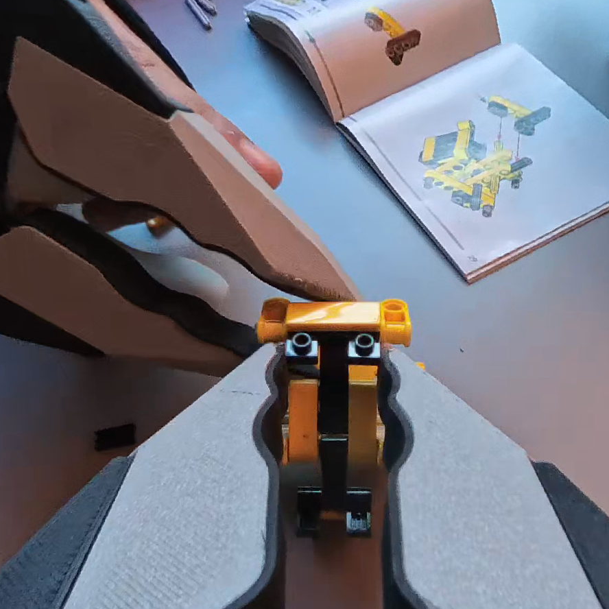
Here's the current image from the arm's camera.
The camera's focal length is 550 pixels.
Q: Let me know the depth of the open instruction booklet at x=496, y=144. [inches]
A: The camera is 10.7 in from the open instruction booklet at x=496, y=144.
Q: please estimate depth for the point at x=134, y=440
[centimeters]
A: The point at x=134, y=440 sits about 21.3 cm away.
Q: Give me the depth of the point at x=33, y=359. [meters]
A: Its depth is about 0.248 m.
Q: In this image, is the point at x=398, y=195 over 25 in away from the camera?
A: no
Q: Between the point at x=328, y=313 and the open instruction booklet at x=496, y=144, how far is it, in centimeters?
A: My estimate is 17.1 cm.
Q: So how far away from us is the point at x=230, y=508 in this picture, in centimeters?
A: It's roughly 8.1 cm from the lens.
